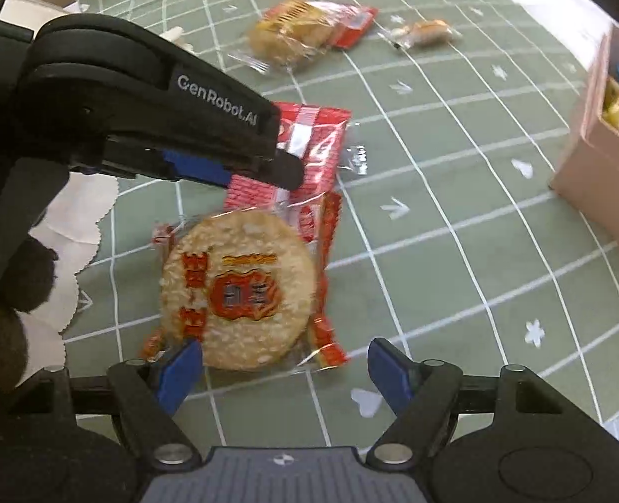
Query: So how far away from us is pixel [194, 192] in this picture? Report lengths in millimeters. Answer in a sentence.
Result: Along the camera's viewing axis, pixel [194, 192] is 228 millimetres out.
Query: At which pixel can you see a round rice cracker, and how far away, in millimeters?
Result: [237, 291], 144 millimetres
